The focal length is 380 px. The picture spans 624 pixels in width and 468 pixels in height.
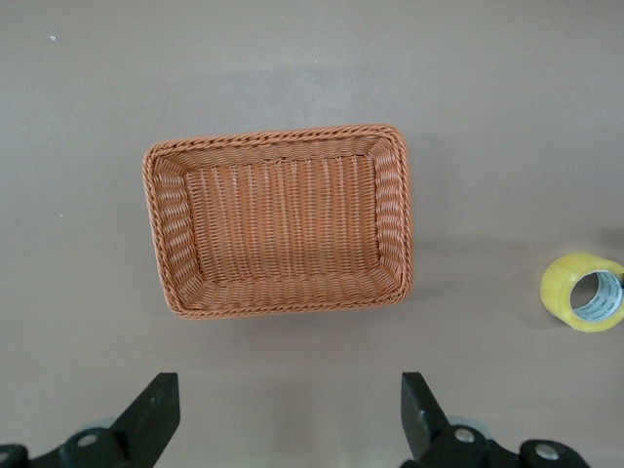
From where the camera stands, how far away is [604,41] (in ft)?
1.680

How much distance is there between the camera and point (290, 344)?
586 mm

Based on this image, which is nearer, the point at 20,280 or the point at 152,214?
the point at 152,214

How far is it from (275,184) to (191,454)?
467mm

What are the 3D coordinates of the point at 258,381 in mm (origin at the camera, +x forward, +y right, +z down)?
(597, -89, 227)

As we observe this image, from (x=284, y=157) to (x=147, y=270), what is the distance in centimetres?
26.7

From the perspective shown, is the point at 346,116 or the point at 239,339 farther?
the point at 239,339

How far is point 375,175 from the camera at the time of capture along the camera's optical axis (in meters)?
0.534

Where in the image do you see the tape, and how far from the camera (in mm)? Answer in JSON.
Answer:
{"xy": [570, 284], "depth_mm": 538}

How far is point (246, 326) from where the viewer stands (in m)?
0.580

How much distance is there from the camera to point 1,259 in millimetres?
561

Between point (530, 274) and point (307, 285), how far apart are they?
13.44 inches

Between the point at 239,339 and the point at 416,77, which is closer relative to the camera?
the point at 416,77

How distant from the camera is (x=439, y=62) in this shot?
516mm

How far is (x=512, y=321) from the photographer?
0.585 metres

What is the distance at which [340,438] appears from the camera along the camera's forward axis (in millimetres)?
617

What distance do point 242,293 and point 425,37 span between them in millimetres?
437

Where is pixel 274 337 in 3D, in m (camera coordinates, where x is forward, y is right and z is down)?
(0.584, -0.063, 0.154)
